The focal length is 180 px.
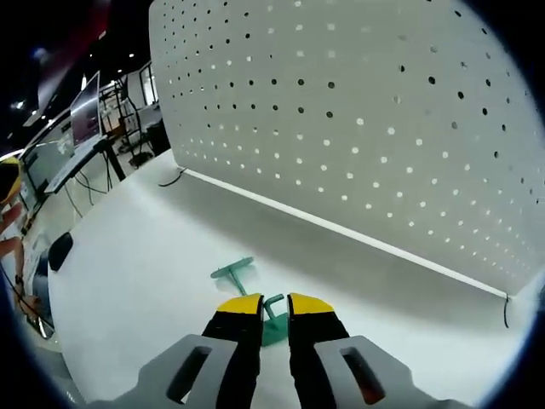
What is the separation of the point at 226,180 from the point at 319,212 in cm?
14.6

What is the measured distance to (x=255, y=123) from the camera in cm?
17.1

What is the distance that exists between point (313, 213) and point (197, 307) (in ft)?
0.528

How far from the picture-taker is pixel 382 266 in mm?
163

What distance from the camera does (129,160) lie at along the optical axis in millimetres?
2373

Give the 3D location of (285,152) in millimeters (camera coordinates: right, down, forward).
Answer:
(11, -59, 175)

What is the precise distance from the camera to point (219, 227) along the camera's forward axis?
0.215 m

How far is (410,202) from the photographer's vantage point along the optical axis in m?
0.130

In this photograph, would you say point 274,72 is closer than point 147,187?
Yes

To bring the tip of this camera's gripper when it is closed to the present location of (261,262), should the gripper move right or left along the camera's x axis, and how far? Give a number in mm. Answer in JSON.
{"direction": "left", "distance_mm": 26}

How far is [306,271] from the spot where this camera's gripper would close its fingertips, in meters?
0.045

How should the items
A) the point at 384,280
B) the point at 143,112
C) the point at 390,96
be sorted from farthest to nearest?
the point at 143,112 → the point at 384,280 → the point at 390,96

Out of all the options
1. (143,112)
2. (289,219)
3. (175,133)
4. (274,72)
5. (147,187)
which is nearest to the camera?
(274,72)

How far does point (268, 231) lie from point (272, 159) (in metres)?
0.081

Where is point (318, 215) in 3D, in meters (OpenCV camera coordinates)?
(0.050, 0.005, 0.206)

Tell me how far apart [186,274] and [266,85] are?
204 mm

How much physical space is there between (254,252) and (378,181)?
0.142 metres

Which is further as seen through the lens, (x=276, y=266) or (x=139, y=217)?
(x=139, y=217)

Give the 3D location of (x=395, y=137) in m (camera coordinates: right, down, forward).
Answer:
(0.092, -0.056, 0.107)

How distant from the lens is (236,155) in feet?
0.708

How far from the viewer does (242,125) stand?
18.0 centimetres

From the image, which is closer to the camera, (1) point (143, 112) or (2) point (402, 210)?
(2) point (402, 210)

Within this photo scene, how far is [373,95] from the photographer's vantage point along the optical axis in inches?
3.81

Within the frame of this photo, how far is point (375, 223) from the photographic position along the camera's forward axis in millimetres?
167

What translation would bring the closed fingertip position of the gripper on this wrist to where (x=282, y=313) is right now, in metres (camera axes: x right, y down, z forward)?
(-0.005, 0.033, 0.011)

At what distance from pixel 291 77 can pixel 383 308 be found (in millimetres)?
222

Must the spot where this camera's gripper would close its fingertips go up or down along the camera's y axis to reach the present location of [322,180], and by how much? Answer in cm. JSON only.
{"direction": "up", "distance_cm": 8.6}
